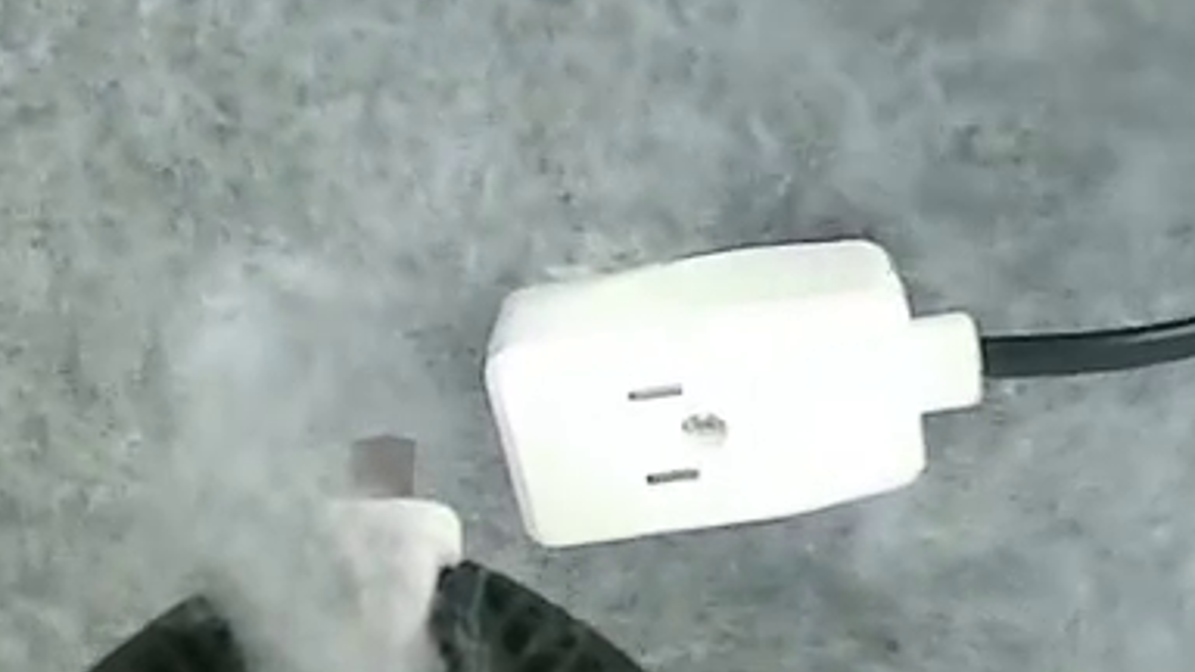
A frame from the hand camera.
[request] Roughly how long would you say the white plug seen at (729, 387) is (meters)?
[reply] 0.058 m.
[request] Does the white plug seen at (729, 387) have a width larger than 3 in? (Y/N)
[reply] N.
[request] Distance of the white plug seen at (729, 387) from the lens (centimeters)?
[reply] 16.5 cm.
